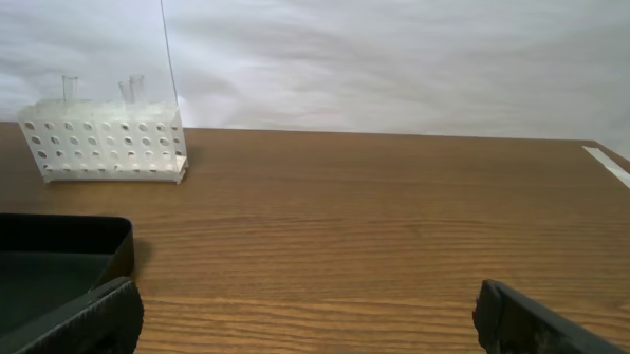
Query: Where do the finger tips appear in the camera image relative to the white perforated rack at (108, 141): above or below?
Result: below
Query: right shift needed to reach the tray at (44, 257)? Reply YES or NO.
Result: NO
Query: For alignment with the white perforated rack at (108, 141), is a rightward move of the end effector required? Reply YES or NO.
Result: NO
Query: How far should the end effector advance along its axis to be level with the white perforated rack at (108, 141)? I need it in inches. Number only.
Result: 13.1
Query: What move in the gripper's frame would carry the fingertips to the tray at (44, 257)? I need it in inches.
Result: 10.3 left, then 5.5 down, then 7.4 forward
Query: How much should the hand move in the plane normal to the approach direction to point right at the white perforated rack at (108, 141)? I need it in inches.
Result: 10.0 left, then 2.8 down
